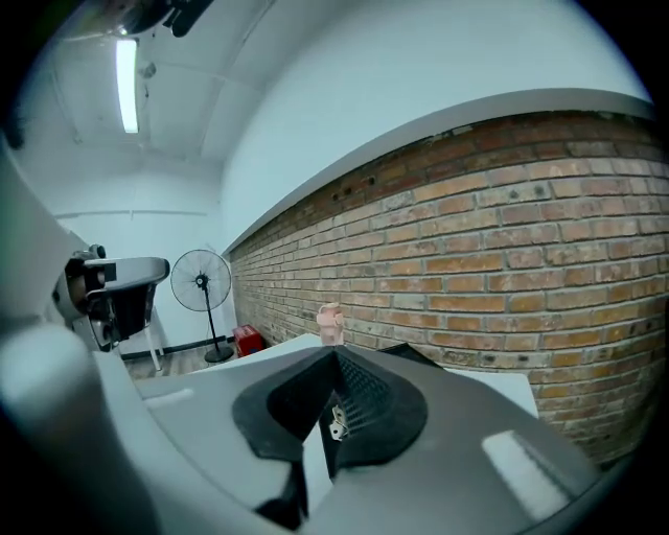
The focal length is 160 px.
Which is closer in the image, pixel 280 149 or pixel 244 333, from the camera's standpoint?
pixel 280 149

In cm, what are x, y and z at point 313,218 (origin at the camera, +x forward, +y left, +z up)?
(84.6, 11.7, 27.0)

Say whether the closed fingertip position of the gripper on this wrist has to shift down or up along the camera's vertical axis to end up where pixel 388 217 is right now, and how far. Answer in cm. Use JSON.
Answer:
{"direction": "up", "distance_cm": 23.8}

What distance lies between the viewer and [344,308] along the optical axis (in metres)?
0.723

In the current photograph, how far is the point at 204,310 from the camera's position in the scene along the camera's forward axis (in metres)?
1.751

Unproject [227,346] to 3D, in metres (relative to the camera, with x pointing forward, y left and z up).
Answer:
(2.110, 1.717, -1.261)

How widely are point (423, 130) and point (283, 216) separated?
954mm

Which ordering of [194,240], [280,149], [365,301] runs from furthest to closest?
[194,240], [280,149], [365,301]

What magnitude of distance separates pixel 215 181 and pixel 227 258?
4.856 ft

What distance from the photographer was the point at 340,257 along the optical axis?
72.6cm

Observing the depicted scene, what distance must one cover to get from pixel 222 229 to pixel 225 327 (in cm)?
161.9

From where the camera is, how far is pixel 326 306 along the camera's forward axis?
488 millimetres

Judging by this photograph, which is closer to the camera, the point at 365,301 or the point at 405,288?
the point at 405,288

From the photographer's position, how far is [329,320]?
47.8 centimetres

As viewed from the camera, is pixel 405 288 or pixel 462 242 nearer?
pixel 462 242

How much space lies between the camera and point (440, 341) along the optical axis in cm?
44.3

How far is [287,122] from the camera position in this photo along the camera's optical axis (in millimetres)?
760

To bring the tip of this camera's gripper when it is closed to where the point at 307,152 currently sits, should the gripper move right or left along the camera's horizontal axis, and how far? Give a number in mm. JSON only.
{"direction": "left", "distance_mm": 116}

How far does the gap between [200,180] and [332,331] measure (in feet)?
11.059

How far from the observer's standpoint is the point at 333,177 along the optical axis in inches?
25.04

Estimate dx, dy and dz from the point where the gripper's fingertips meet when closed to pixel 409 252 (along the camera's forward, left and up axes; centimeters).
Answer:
(40.6, -26.3, 10.6)

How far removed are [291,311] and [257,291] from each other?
2.132 ft

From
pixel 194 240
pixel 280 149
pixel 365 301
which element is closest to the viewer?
pixel 365 301

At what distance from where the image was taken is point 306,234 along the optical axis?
88.9cm

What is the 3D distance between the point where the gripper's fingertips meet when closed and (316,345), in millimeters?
575

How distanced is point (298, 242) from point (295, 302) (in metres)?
0.386

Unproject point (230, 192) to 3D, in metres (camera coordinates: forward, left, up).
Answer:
(1.714, 1.335, 0.967)
